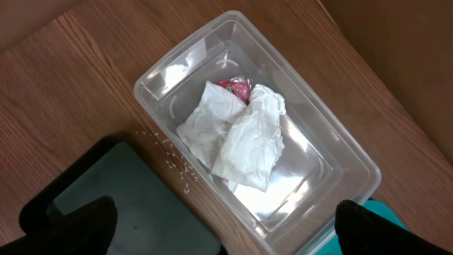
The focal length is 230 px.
1. Tell me the sideways distance I'd have to cover to line up with the red wrapper. (in inches) Return JSON. Use signs: + is right.
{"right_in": 0.7}
2. Determine the axial distance between the fingertips and the red wrapper. (in inches) Return JSON.
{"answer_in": 12.2}
